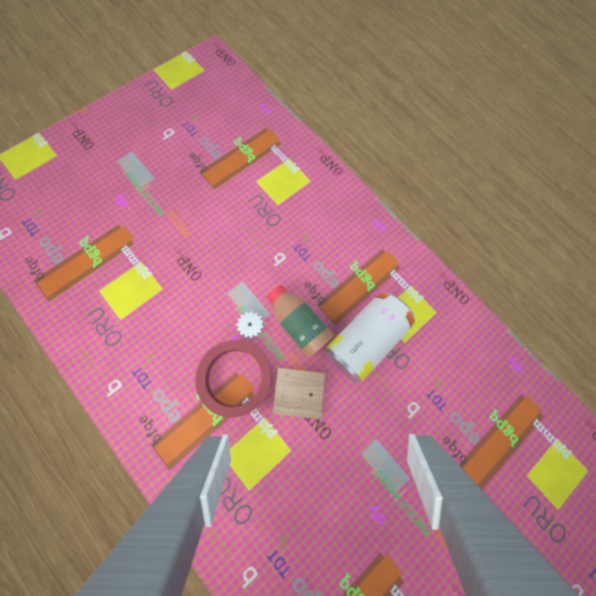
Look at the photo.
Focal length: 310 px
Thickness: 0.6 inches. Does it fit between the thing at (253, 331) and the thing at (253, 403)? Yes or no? no
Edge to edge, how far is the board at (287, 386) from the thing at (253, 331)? 2.2 inches
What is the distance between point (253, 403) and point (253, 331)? 4.0 inches
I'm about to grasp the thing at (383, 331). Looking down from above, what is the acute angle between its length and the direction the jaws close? 44 deg
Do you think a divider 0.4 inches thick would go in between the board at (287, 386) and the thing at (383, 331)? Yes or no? yes
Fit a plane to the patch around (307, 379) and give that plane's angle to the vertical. 90 deg
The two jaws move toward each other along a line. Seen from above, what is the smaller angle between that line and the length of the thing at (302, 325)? 50 deg
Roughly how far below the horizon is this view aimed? 75 deg
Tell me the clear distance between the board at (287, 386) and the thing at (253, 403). 0.3 inches
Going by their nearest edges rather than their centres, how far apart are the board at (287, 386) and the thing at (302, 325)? 0.7 inches
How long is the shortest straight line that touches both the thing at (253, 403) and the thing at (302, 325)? 1.8 inches
